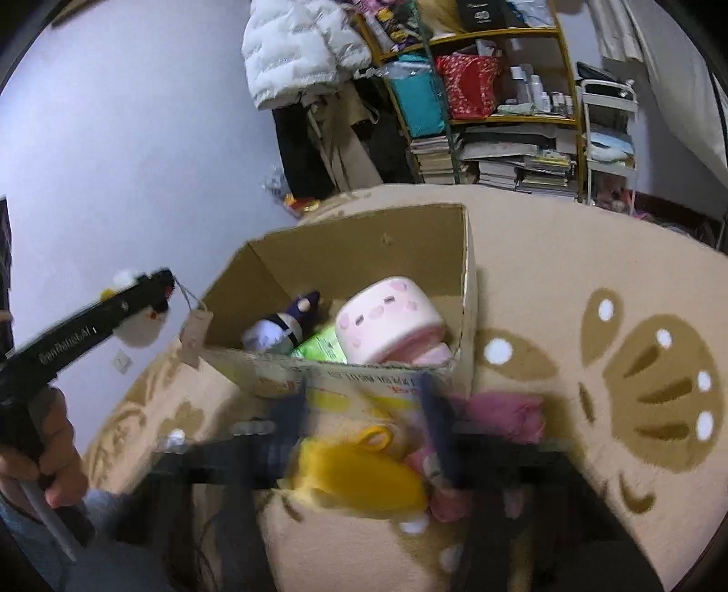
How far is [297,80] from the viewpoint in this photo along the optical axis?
0.65 metres

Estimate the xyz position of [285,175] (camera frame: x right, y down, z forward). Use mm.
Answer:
(-336, -550, 1101)

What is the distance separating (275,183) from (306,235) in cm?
103.6

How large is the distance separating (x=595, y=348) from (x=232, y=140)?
1.38 meters

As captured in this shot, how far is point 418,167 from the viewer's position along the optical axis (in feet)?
3.47

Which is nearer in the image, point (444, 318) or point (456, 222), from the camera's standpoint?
point (456, 222)

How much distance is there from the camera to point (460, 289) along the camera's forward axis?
0.876ft

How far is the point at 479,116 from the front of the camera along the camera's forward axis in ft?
2.50

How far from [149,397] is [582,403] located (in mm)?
607

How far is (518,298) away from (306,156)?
3.394 feet

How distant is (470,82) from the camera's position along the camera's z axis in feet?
2.22

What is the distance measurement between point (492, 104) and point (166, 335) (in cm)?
163.3

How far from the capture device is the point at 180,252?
102.3cm

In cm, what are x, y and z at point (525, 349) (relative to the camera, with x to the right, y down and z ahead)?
(14.4, 4.2, 21.7)

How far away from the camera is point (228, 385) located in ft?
1.05

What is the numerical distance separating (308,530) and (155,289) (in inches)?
8.78

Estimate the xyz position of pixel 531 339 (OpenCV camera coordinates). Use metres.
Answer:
(0.153, 0.033, 0.221)

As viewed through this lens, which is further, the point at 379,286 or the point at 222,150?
the point at 222,150

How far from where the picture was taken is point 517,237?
1.030 feet

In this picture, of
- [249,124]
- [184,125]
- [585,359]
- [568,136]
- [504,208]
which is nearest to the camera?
[585,359]

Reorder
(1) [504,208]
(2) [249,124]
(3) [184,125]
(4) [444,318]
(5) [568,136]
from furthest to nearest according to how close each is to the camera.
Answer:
(2) [249,124] > (3) [184,125] > (5) [568,136] > (1) [504,208] > (4) [444,318]

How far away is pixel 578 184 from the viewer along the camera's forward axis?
2.348ft

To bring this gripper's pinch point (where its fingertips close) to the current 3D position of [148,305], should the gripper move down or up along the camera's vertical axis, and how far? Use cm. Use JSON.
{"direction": "up", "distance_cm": 3.4}

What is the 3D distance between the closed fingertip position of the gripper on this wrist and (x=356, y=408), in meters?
0.09

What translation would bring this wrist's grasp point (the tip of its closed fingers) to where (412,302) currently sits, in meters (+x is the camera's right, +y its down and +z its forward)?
(0.034, -0.036, 0.070)

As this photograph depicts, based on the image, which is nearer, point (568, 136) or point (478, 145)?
point (568, 136)

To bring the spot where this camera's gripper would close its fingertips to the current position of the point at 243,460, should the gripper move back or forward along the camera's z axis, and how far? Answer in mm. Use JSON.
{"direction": "back", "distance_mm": 63}
